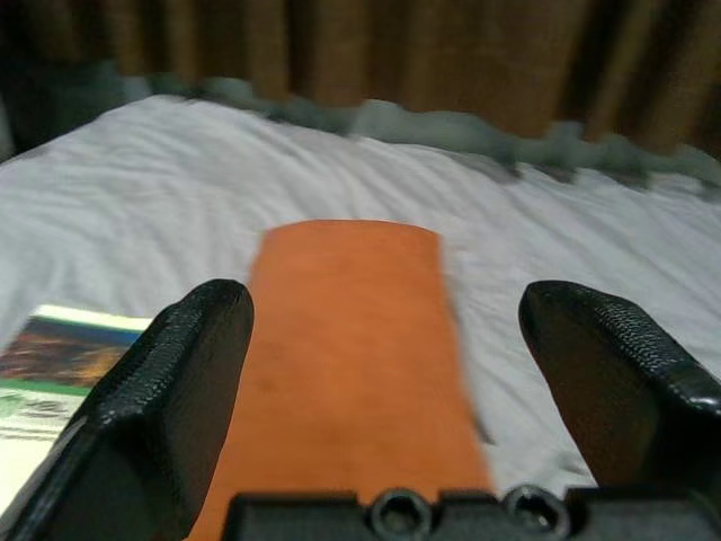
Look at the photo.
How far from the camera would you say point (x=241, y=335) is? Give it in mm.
97 millimeters
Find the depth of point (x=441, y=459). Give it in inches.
10.6 inches
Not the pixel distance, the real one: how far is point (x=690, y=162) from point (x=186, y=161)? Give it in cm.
95.9 centimeters
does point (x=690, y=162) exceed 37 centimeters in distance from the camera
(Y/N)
Y
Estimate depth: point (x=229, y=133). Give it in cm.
89.2 centimeters
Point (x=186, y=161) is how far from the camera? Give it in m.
0.790 meters
